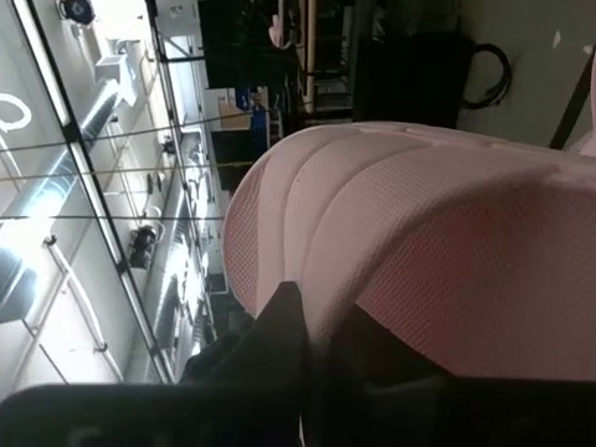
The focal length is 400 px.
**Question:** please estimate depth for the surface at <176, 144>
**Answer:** About 4.34 meters.

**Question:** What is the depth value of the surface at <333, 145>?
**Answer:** About 0.13 meters.

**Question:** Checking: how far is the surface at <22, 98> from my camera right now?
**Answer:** About 2.73 meters.

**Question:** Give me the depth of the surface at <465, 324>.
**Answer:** About 0.13 meters.

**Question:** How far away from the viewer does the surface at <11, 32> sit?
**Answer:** About 2.65 meters.

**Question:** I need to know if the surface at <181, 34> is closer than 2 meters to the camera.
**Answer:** No.

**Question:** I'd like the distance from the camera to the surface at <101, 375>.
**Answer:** About 3.51 meters.

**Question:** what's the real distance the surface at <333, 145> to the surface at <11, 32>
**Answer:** About 3.47 meters.

